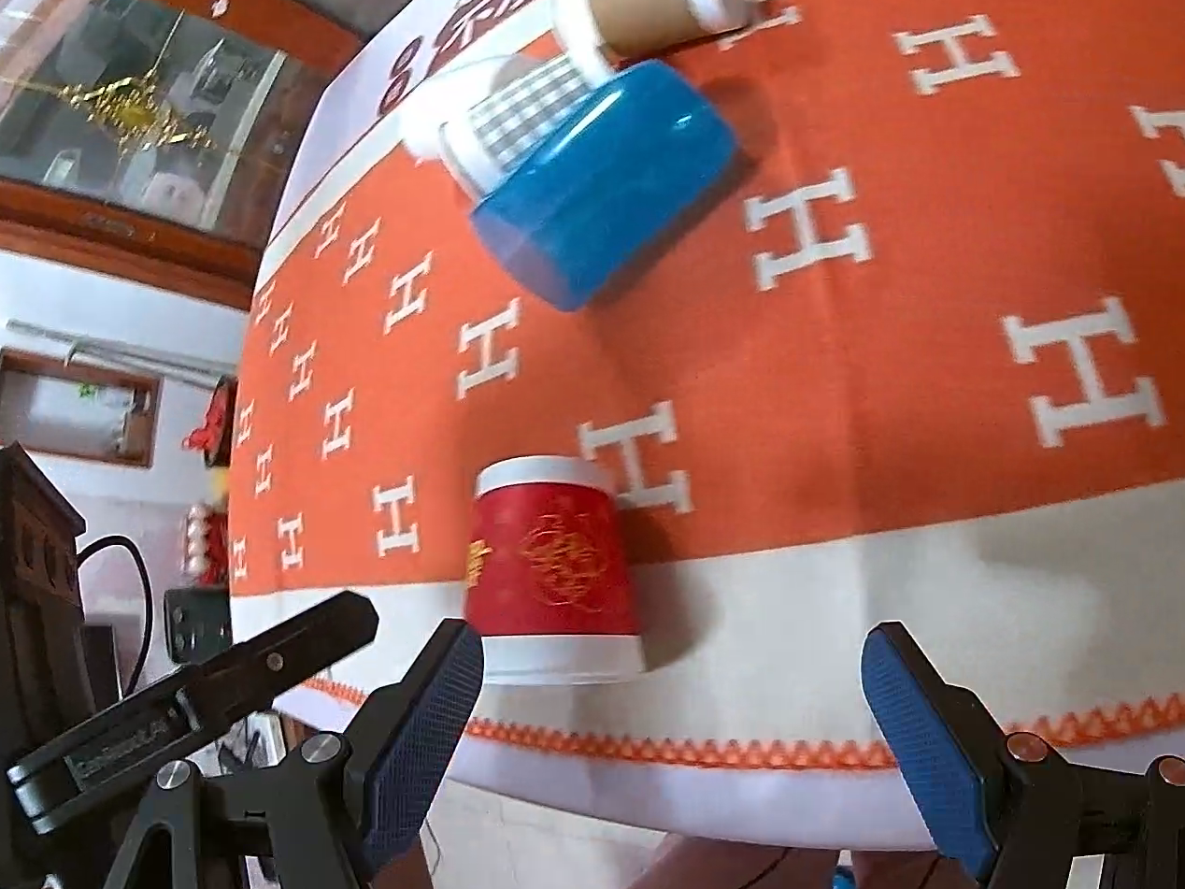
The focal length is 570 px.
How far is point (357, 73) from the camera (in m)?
0.568
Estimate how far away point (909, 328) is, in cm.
18.8
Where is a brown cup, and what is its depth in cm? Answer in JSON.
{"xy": [647, 0], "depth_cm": 21.2}
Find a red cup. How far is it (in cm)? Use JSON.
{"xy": [554, 575], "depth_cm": 19.0}
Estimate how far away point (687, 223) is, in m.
0.242
